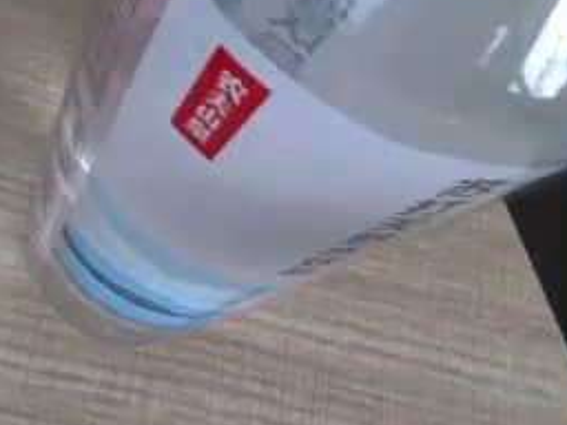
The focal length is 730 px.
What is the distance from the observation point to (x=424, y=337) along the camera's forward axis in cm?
23.0

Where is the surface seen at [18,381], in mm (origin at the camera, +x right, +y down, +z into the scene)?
(-67, 44, 179)

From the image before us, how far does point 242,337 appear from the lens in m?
0.207

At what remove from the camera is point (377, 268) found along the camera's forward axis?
23.1 centimetres

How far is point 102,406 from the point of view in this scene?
18.5 cm

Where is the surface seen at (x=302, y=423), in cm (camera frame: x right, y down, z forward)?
(0.4, 5.7, 20.8)

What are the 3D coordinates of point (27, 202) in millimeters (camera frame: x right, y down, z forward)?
(-72, -2, 196)

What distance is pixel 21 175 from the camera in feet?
0.642

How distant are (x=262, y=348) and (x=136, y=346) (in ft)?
0.121

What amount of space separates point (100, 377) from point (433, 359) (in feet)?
0.325

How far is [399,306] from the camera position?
0.756ft

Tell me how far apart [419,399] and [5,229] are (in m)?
0.127

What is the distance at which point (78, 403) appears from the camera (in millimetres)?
183

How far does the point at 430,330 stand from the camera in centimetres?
23.2

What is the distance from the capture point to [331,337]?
0.715ft
